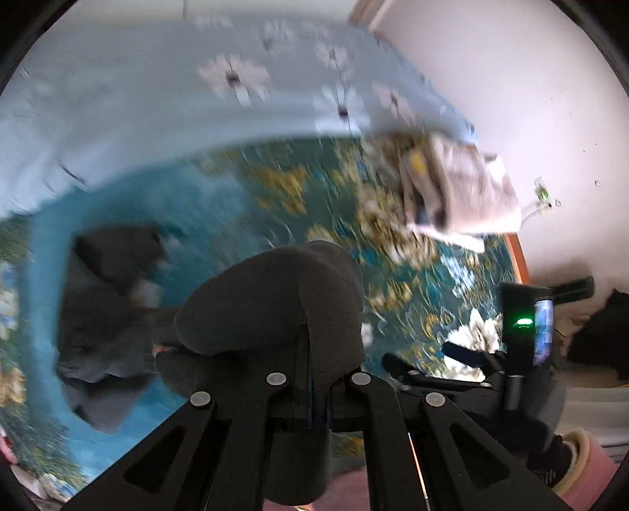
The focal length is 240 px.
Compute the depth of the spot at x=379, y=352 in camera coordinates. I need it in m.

0.446 m from the camera.

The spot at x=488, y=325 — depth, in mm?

The spot at x=488, y=325 sits about 562 mm away.

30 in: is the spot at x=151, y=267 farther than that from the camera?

No.

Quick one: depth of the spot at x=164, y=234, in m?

That's 0.361 m.

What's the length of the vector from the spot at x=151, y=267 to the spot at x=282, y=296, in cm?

Roughly 33.7 cm in a straight line.

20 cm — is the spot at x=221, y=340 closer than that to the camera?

Yes.

